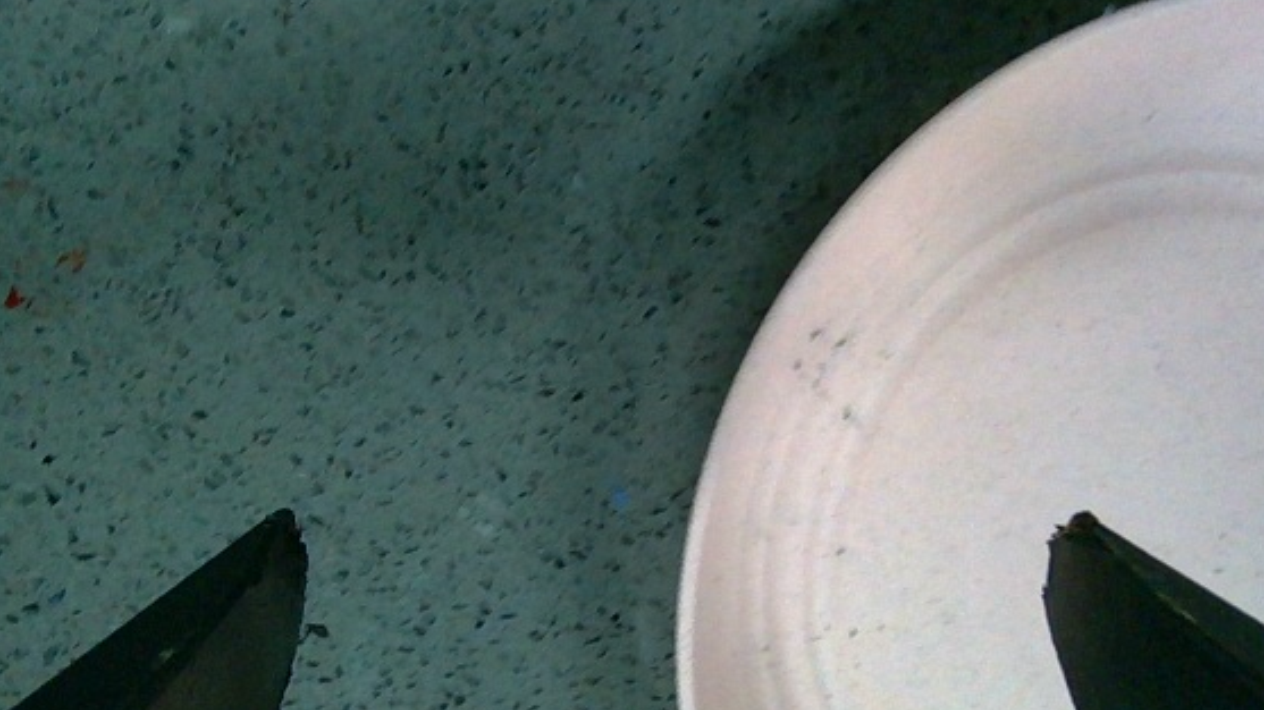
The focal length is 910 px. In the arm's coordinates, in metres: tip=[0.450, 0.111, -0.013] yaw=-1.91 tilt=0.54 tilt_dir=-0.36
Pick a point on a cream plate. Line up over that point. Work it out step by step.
Cream plate: at (1056, 318)
Going straight down, the gripper lands at: (630, 474)
Error right in the picture ≈ 0.082 m
Error up in the picture ≈ 0.031 m
Picture right, in the arm's axes = (cos(yaw), sin(yaw)) = (cos(-1.91), sin(-1.91)) = (-0.333, -0.943)
Picture up, in the arm's axes = (-sin(yaw), cos(yaw)) = (0.943, -0.333)
Move = error right * picture right + error up * picture up = 0.082 * (-0.333, -0.943) + 0.031 * (0.943, -0.333) = (0.002, -0.088) m
Goal = tip + move = (0.450, 0.111) + (0.002, -0.088) = (0.452, 0.023) m
Distance to move = sqrt(0.002^2 + (-0.088)^2) = 0.088 m
Lined up to begin with (within 0.02 m)? 0.088 >= 0.02, so no
